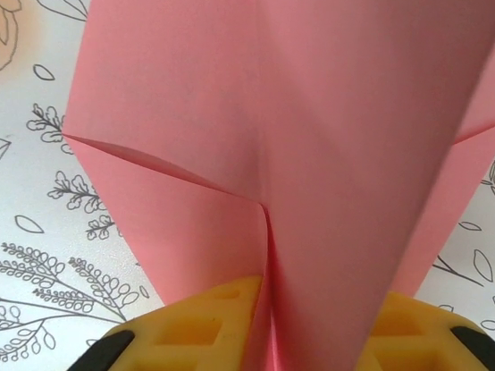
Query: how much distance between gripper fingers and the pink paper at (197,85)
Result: Something like 2.3 in.
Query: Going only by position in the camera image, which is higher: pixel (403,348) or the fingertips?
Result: In the camera image, the fingertips appear higher than pixel (403,348).
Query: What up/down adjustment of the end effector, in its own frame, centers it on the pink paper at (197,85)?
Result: It's 2.1 in up.
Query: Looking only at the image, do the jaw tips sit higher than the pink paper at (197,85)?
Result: No.
